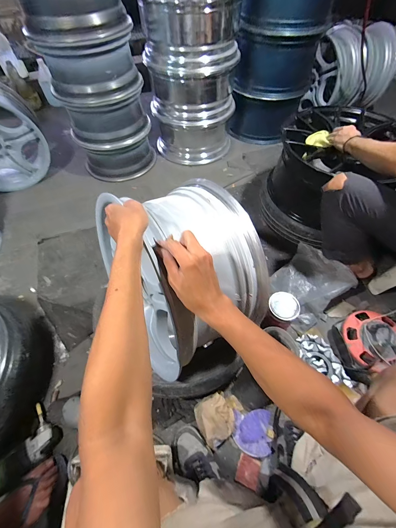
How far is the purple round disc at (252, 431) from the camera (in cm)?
70.1
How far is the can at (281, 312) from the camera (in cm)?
84.6
